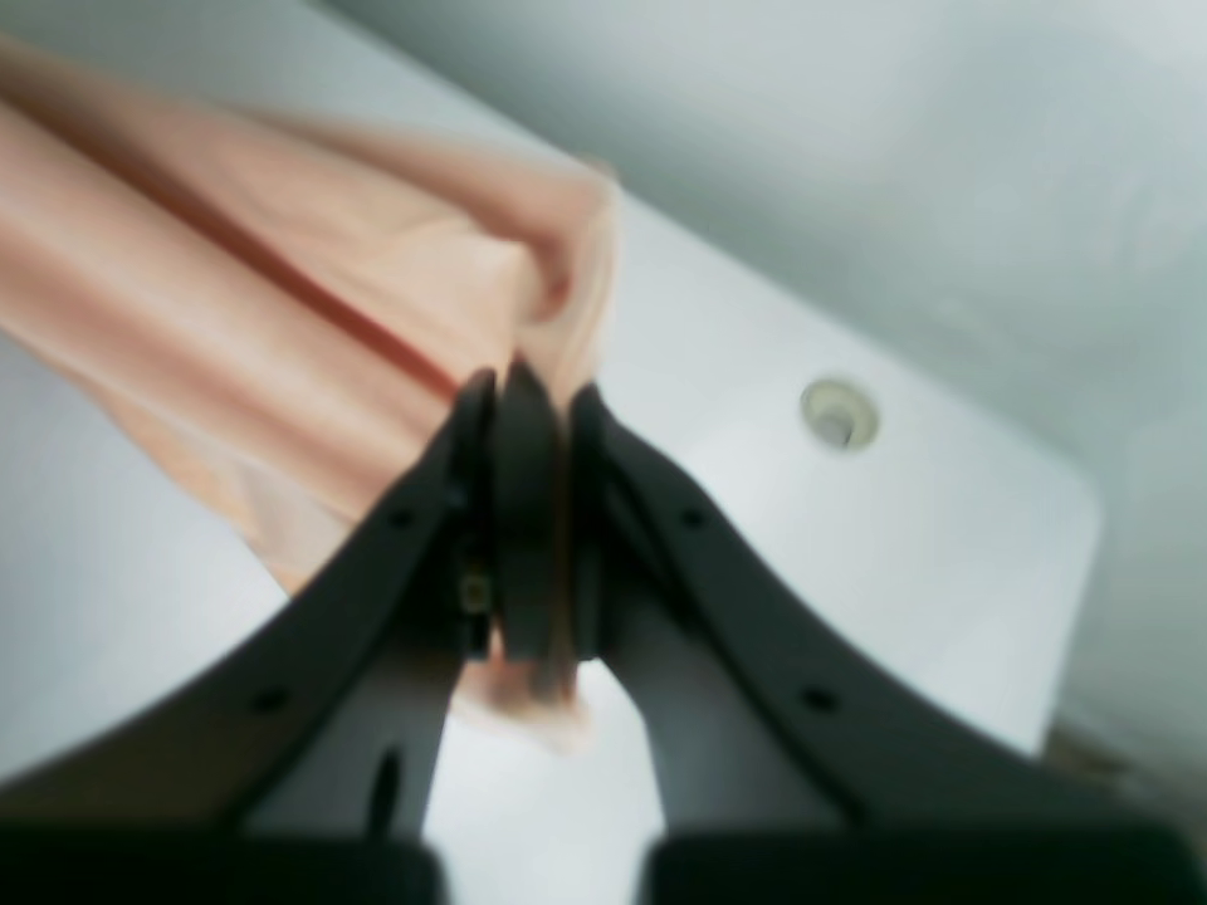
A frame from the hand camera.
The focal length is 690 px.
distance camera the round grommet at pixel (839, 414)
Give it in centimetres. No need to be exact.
56 centimetres
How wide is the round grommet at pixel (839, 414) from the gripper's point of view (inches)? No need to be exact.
3 inches
